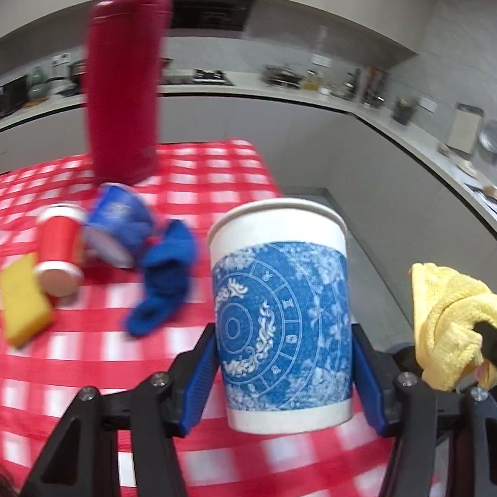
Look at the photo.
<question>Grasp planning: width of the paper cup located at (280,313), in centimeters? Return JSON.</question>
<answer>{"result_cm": 5.2}</answer>
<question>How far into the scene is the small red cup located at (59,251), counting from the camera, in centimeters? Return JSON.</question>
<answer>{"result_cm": 18.3}</answer>
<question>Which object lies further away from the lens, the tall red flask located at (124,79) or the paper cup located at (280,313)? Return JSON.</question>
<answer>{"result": "tall red flask"}</answer>
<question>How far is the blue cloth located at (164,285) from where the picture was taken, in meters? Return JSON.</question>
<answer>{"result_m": 0.214}</answer>
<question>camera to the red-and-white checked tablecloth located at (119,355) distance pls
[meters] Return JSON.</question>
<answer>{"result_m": 0.187}</answer>
